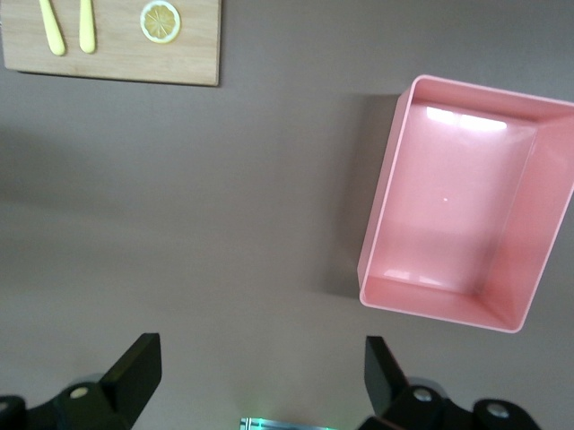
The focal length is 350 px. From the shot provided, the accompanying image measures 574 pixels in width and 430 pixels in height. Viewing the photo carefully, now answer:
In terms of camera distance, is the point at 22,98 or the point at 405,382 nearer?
the point at 405,382

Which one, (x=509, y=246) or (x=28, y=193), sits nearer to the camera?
(x=509, y=246)

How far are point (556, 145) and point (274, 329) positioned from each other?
524 millimetres

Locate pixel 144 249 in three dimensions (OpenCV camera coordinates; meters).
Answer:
(-0.253, 0.058, 0.606)

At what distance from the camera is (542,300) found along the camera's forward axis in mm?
589

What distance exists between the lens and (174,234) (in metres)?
0.60

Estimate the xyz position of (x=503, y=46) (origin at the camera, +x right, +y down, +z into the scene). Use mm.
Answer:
(317, -253, 509)

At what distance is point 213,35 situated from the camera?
1.682ft

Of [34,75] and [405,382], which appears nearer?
[405,382]

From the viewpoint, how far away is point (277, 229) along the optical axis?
58.7 cm

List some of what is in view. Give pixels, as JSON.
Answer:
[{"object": "bin", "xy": [381, 224]}]

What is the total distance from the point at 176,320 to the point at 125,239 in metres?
0.17

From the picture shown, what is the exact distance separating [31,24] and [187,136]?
0.927ft

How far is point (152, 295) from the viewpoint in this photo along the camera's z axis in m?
0.62

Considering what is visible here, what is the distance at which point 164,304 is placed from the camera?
627 mm

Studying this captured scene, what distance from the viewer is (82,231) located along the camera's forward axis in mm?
605

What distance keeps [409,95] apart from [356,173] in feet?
0.50

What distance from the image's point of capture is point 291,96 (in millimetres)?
539
